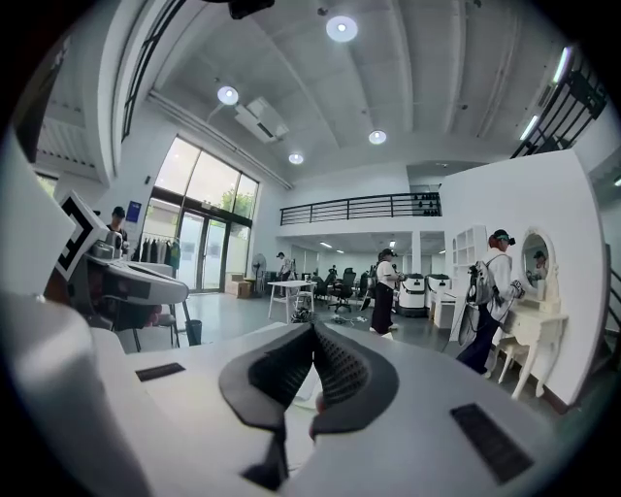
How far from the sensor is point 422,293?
3433mm

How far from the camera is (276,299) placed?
3.12m

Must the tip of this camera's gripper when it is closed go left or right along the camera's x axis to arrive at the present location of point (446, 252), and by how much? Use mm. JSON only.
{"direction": "right", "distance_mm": 4219}

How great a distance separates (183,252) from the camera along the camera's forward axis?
3.87 m

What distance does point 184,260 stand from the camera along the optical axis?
153.09 inches

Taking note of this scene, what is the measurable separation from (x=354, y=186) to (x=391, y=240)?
283.3 cm

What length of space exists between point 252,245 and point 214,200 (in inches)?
90.31

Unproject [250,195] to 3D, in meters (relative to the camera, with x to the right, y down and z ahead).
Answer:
(-2.846, -2.442, 6.104)

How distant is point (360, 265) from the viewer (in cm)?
866.6

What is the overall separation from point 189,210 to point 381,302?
610.0 cm

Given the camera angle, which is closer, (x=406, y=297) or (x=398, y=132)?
(x=406, y=297)

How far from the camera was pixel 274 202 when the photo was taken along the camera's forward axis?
688.4 cm

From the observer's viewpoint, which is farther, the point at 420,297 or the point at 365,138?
the point at 365,138

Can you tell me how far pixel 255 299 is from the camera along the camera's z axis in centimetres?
480.1

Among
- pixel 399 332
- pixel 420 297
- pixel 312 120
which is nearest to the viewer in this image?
pixel 399 332

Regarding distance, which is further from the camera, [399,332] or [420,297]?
[420,297]

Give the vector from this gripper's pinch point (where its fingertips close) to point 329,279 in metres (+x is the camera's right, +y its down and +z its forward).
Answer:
(0.529, 0.952, 4.903)

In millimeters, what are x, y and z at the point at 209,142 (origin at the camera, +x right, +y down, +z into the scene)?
(-3802, -3901, 3952)

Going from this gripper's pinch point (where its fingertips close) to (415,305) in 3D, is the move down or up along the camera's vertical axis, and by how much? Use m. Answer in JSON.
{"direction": "down", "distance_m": 1.465}

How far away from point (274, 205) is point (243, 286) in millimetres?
4081

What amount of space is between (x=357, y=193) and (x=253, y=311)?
5.75 meters

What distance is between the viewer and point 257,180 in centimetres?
619.5

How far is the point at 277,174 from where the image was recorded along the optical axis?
6.70 metres

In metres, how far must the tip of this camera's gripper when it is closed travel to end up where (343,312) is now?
4.31

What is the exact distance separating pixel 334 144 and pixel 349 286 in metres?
6.13

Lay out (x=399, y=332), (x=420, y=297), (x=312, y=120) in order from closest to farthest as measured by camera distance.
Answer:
1. (x=399, y=332)
2. (x=420, y=297)
3. (x=312, y=120)

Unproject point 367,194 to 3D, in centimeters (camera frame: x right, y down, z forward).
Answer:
(219.2, -229.3, 570.6)
